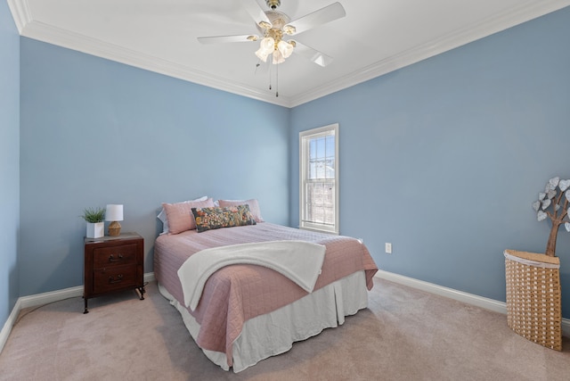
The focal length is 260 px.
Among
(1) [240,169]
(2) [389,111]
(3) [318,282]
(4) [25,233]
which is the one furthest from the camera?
(1) [240,169]

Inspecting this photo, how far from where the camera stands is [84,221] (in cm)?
285

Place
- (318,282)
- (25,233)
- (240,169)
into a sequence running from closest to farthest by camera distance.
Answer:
(318,282), (25,233), (240,169)

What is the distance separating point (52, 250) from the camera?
8.79 ft

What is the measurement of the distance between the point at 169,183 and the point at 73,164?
99 cm

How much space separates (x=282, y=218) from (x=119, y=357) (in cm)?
314

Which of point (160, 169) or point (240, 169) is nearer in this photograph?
point (160, 169)

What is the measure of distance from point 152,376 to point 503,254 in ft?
9.68

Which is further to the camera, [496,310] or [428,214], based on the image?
[428,214]

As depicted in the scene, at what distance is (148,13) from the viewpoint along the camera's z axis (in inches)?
93.7

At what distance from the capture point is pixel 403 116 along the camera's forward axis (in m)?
3.18

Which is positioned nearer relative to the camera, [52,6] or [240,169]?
[52,6]

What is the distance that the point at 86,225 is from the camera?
2766mm

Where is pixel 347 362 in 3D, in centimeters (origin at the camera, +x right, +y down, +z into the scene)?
(42, 114, 175)

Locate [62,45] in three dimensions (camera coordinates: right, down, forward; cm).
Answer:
(-229, -150, 272)

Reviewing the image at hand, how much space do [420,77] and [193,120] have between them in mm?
2897

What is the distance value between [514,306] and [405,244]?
1.16m

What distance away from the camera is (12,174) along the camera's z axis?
2285 millimetres

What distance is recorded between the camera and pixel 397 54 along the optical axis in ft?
10.2

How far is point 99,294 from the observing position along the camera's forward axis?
8.18 feet

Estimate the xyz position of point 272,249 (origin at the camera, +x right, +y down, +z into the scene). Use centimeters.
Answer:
(-9, 46, 205)

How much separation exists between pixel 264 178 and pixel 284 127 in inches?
40.2

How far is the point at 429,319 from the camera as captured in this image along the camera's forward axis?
2312 mm
